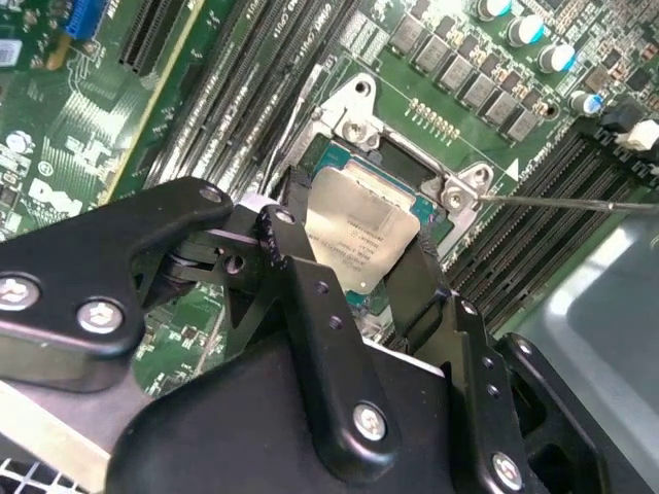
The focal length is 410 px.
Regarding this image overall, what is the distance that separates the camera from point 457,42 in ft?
0.449

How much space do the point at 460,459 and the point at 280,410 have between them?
0.033 metres

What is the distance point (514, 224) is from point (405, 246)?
0.161 ft

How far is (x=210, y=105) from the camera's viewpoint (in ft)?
0.464

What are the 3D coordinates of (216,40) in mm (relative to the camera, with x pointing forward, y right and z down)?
(132, -36, -66)

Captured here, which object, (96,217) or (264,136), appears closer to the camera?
(96,217)

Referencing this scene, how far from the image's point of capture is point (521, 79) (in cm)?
14.3

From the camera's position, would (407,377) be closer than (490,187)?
Yes

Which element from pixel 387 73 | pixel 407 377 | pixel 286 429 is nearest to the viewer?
pixel 286 429

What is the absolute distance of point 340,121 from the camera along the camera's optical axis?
0.144 metres

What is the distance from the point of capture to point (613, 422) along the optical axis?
134 millimetres

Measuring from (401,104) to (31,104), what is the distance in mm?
131

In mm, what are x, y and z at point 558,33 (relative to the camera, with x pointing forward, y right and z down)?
(137, 78, -72)

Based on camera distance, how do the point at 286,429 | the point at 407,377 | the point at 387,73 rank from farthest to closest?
the point at 387,73, the point at 407,377, the point at 286,429

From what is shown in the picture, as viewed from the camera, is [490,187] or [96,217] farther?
[490,187]

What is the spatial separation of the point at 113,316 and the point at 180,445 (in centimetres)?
2.2

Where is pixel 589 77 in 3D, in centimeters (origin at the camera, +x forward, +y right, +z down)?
(14.1, 9.2, -5.8)

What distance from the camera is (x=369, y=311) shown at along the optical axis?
0.178 meters

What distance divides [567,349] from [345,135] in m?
0.123

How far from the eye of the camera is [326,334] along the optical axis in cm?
7.6

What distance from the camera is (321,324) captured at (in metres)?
0.077

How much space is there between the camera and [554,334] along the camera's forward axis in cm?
17.2

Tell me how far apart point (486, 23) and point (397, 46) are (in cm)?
3.2
